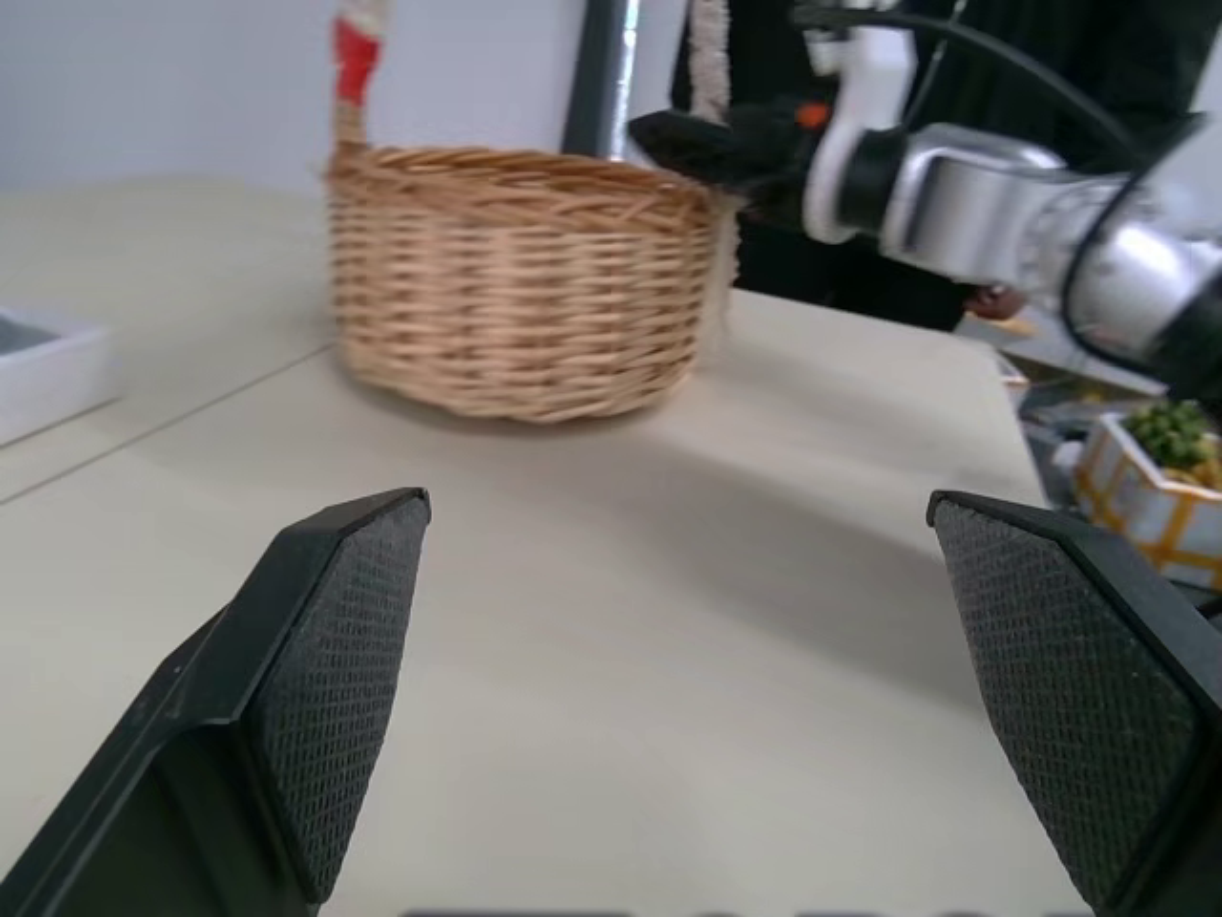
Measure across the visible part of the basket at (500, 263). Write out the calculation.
Actual size: about 19.7 cm
Edge pixels: (328, 163), (686, 372)
Size in the image = sqrt((686 - 328)^2 + (372 - 163)^2) = 415 px
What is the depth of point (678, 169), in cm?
35.5
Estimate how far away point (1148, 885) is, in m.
0.063
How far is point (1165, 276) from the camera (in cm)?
26.7
